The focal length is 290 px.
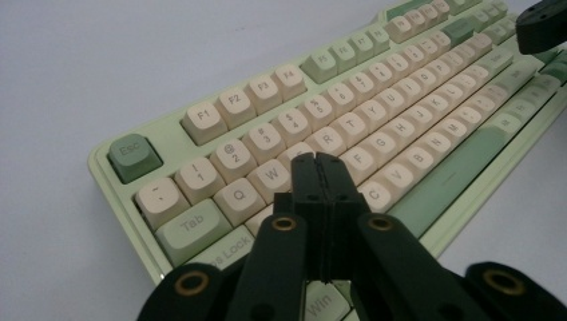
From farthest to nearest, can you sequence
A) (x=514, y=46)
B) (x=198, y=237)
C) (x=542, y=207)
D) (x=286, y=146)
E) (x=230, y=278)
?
(x=514, y=46) → (x=542, y=207) → (x=286, y=146) → (x=198, y=237) → (x=230, y=278)

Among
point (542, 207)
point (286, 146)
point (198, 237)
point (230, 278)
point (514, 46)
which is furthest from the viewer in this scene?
point (514, 46)

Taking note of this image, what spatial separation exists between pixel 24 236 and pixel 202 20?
210 millimetres

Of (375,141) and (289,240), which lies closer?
(289,240)

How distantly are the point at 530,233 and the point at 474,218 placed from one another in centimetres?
3.3

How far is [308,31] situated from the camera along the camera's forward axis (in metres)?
0.27

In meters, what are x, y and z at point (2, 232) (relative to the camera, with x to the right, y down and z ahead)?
(-0.138, 0.035, 0.141)

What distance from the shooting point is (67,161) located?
167mm

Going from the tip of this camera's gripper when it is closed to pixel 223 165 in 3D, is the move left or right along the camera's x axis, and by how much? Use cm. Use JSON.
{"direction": "left", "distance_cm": 3.7}

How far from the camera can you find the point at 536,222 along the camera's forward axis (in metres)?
0.17

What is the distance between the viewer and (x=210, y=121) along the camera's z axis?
145 millimetres

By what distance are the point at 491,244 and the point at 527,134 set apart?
0.08 m

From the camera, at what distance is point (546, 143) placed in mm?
215

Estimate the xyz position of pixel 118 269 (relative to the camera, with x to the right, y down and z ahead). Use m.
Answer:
(-0.078, 0.052, 0.137)

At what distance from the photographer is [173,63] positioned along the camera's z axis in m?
0.22

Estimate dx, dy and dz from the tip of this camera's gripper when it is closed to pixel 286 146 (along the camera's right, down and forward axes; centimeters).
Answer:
(-0.8, -1.5, 4.0)

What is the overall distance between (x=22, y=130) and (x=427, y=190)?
0.24 meters

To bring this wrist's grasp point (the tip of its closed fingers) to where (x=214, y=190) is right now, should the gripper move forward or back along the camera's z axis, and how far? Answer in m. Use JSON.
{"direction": "forward", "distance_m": 0.019}

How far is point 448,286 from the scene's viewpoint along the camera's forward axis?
0.163 feet

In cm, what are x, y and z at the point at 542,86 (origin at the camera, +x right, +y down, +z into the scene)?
(18.8, -5.4, 21.0)

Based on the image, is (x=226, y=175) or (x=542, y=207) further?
(x=542, y=207)

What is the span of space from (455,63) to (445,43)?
0.80 inches

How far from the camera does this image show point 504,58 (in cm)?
22.2

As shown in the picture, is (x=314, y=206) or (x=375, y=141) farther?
(x=375, y=141)

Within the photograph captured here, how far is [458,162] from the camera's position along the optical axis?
0.16 metres

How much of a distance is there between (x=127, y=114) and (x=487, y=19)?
300 millimetres

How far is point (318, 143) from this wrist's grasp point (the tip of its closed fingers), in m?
0.04
